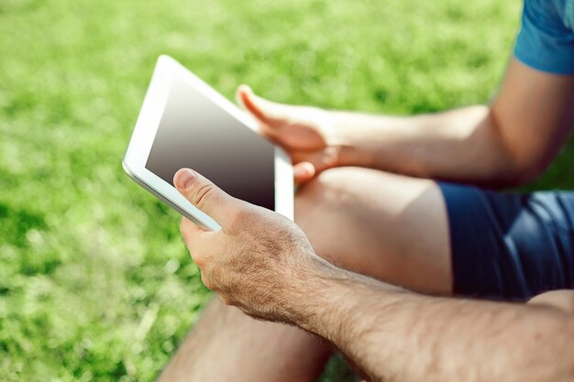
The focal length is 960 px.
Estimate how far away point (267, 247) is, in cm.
74.0
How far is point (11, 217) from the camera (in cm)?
114.6
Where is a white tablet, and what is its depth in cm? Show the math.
Pixel: (204, 146)
Endpoints: (143, 105), (292, 204)
Size in pixels = √((292 − 143)² + (204 − 105)²) = 179 px
Physical size ≈ 16.0 cm
Depth = focal length × physical size ÷ size in pixels = 960 × 16.0 ÷ 179 = 85.8 cm
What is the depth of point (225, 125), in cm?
90.5
